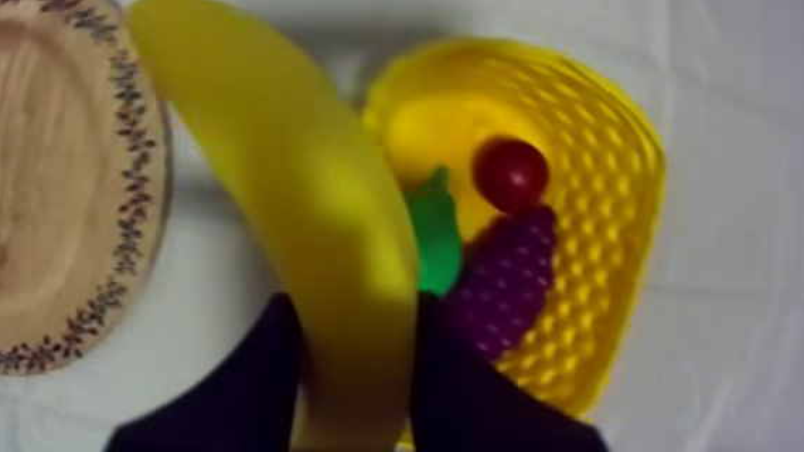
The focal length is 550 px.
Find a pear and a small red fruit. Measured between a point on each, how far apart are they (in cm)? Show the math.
Pear: pixel (436, 238), depth: about 30.5 cm
Small red fruit: pixel (511, 172), depth: about 33.0 cm
Offset in the image plane: about 6.2 cm
Depth offset = 33.0 - 30.5 = 2.5 cm
Distance = sqrt(offset in the image plane^2 + depth offset^2) = sqrt(6.2^2 + 2.5^2) = 6.7 cm
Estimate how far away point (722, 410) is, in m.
0.409
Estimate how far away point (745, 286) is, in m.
0.400
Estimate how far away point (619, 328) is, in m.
0.285
